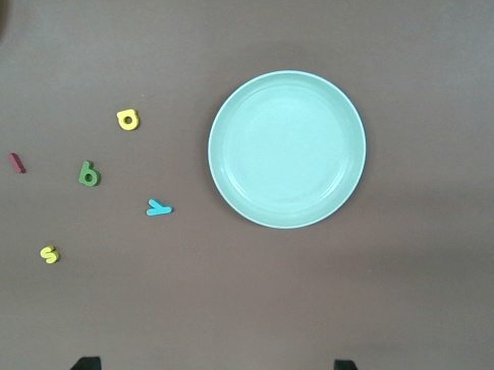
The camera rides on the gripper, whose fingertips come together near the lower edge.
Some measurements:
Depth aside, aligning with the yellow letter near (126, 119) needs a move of one hundred forty-four millimetres to the left and one hundred fifty-seven millimetres up.
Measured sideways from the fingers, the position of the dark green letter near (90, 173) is two hundred millimetres to the left.
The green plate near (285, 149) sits three hundred ninety-four millimetres from the gripper's fingertips.
